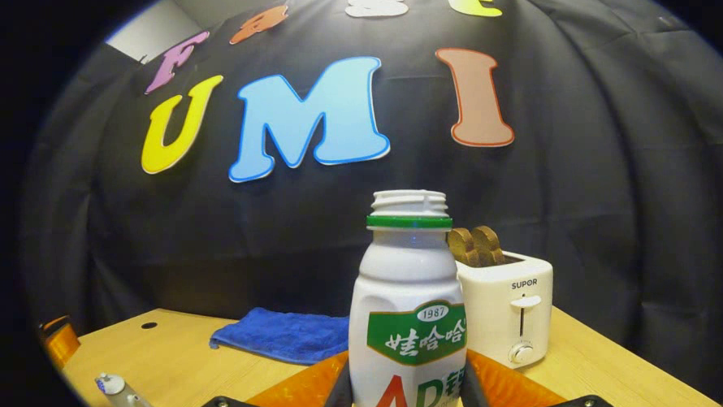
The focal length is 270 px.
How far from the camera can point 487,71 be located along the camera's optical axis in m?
0.502

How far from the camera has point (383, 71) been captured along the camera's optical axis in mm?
521

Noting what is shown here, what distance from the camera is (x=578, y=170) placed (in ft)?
1.383

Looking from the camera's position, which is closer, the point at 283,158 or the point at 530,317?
the point at 530,317

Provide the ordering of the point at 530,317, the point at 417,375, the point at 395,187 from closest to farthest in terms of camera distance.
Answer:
the point at 417,375 → the point at 530,317 → the point at 395,187

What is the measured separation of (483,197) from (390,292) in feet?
1.484

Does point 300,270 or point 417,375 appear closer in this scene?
point 417,375

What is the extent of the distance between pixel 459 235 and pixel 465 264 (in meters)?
0.047

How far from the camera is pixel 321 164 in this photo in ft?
1.634

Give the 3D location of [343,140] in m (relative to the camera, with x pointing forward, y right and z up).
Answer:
(0.497, -0.038, 0.139)

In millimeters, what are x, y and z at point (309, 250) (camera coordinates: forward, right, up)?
(494, -104, -101)

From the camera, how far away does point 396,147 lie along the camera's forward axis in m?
0.489

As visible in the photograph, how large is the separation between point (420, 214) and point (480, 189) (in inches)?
17.13

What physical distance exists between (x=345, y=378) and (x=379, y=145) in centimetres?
45.3

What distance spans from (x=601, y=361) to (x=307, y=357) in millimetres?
448

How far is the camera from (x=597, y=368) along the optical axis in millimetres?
162

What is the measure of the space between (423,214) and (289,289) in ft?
1.599

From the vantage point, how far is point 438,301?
86 millimetres

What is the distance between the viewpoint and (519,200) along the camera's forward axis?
46.7 centimetres

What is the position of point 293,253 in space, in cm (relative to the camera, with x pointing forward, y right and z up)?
(49.8, -13.7, -10.7)

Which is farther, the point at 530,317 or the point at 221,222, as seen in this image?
the point at 221,222

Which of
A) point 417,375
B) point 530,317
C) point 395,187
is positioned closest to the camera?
point 417,375

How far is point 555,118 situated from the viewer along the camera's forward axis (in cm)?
45.9
